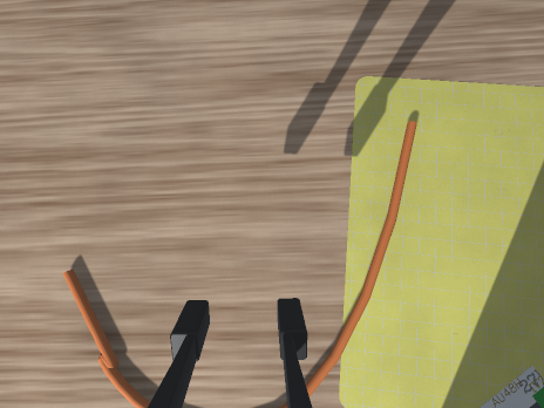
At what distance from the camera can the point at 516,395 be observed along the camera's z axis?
0.163 metres

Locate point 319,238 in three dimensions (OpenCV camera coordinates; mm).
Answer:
(30, 22, 178)

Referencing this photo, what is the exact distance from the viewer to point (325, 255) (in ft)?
0.580

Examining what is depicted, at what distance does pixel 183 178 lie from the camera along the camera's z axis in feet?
0.608

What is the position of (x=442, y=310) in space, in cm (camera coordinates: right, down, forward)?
(10.3, 6.4, 17.1)

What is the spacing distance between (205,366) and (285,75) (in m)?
0.197

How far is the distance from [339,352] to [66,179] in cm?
20.9

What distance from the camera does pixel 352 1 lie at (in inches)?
7.98

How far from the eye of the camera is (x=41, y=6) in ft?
0.678

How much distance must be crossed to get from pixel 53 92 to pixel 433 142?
10.47 inches

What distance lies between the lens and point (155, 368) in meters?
0.168

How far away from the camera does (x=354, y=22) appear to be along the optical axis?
20.0cm

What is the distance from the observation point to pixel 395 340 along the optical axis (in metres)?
0.169

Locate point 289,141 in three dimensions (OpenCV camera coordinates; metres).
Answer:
(0.011, -0.042, 0.188)

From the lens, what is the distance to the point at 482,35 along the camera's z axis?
0.197m
